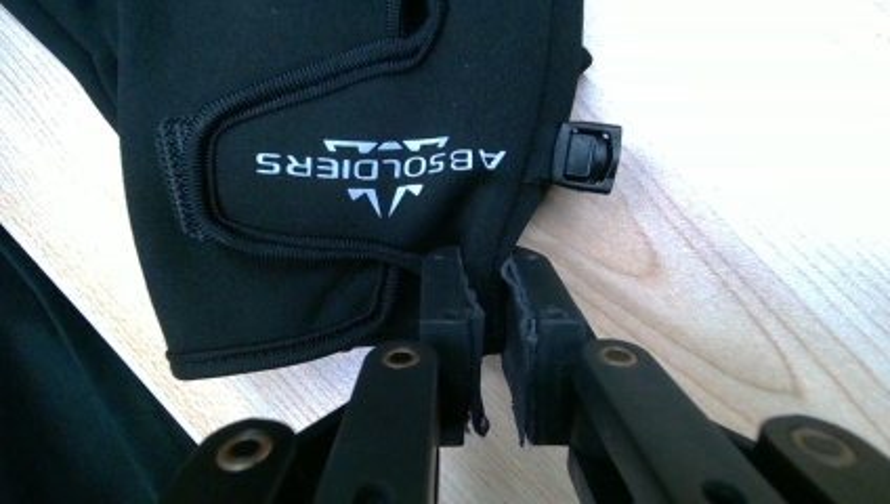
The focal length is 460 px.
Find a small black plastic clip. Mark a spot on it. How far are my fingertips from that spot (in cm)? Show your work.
Where the fingertips would meet: pixel (480, 278), depth ≈ 11.2 cm
Small black plastic clip: pixel (588, 141), depth ≈ 7.8 cm
Ahead = object depth - fingertip depth = 7.8 - 11.2 = -3.4 cm
Right of the fingertips ≈ 1.6 cm
Down from the fingertips ≈ -2.5 cm
Total distance = √(ahead² + right² + down²) = √((-3.4)² + 1.6² + (-2.5)²) = 4.5 cm
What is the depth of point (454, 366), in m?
0.071
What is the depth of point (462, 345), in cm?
7.0
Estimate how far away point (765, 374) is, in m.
0.102
